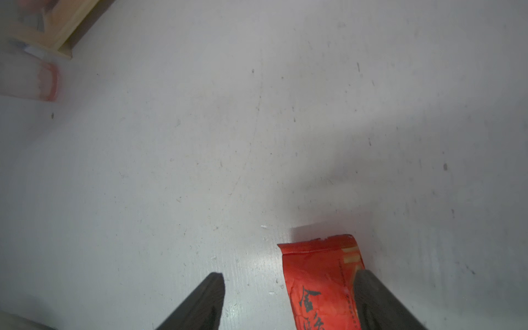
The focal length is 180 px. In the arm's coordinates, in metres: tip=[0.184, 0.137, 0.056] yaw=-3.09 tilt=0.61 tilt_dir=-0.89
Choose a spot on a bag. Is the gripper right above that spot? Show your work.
Bag: at (320, 280)
Spot straight below the gripper: (294, 252)
Gap right in the picture ≈ 0.017 m
Gap up in the picture ≈ -0.013 m
Picture right, in the arm's axes = (cos(yaw), sin(yaw)) = (cos(-3.09), sin(-3.09)) = (-0.999, -0.052)
Picture up, in the arm's axes = (-sin(yaw), cos(yaw)) = (0.052, -0.999)
Move = gap right * picture right + gap up * picture up = 0.017 * (-0.999, -0.052) + (-0.013) * (0.052, -0.999) = (-0.018, 0.012) m
New position = tip + move = (0.184, 0.137) + (-0.018, 0.012) = (0.166, 0.149) m
Distance to move = sqrt((-0.018)^2 + 0.012^2) = 0.022 m
Lined up (within 0.02 m)? 0.022 >= 0.02, so no
